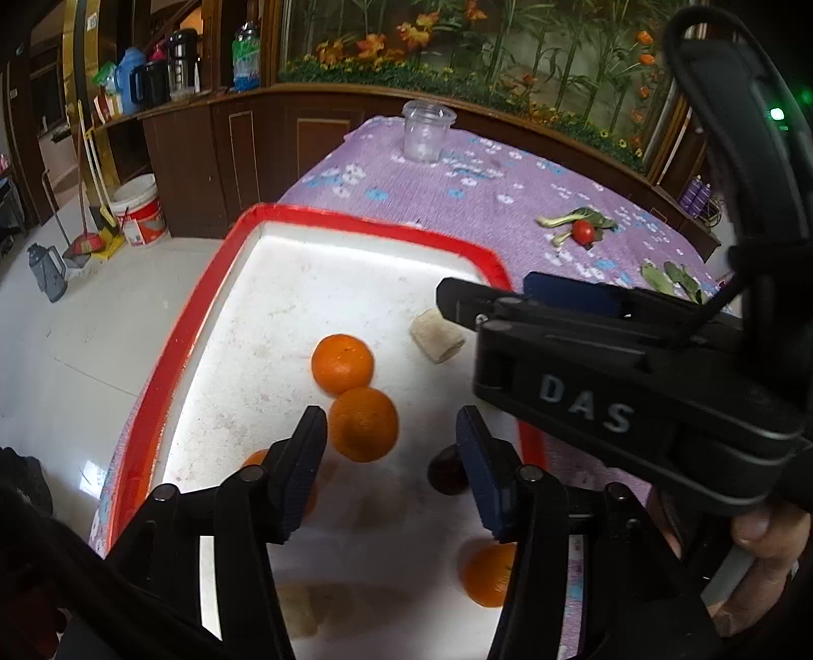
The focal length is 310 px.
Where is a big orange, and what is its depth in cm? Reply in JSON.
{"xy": [343, 358], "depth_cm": 15.7}
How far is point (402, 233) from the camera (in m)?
0.24
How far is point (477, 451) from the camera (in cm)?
9.0
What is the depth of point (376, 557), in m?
0.12
